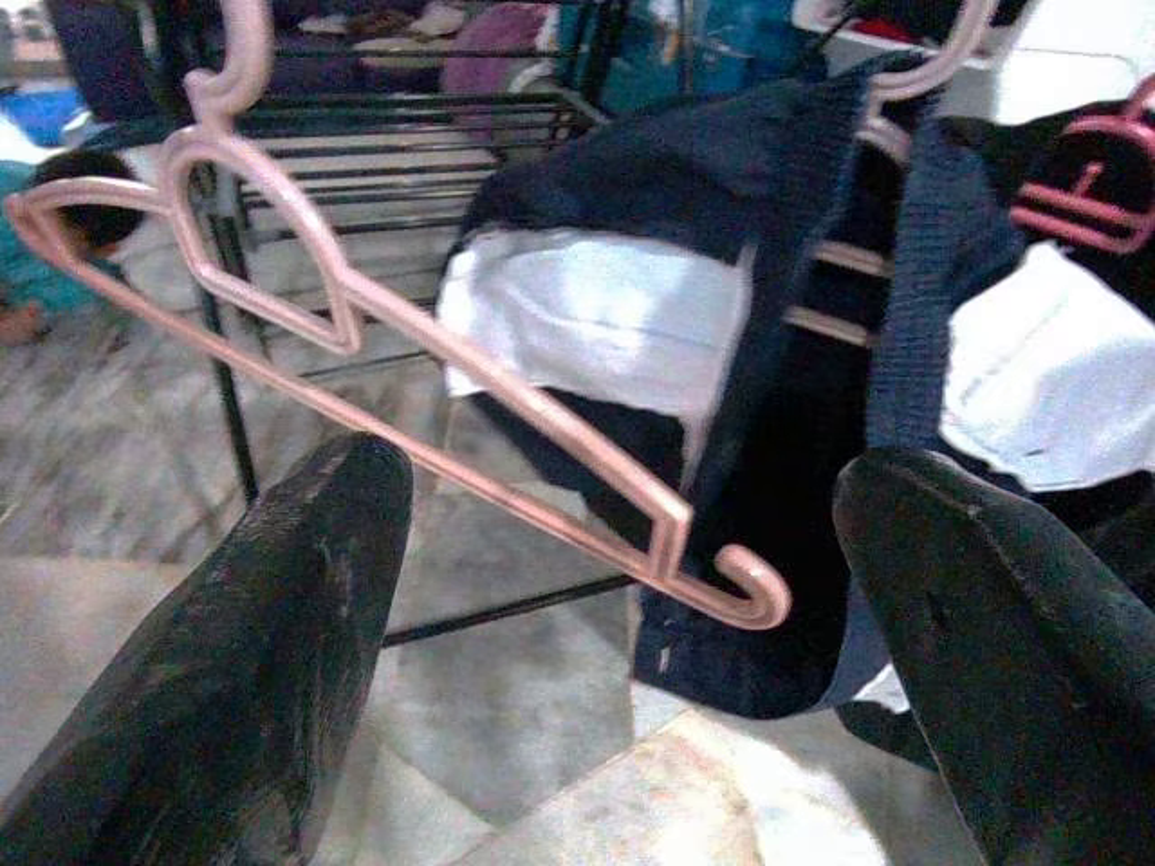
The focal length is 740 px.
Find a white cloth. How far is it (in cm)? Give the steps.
Position in the image: (1049, 397)
Opposite edges: (1047, 242), (1047, 489)
Apparent span = 489 − 242 = 247 px
Physical span ≈ 9.9 cm
Depth = focal length × physical span / apparent span = 740 × 9.9 / 247 = 29.7 cm
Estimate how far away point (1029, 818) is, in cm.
6.5
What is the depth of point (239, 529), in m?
0.070
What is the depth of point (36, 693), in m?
0.748
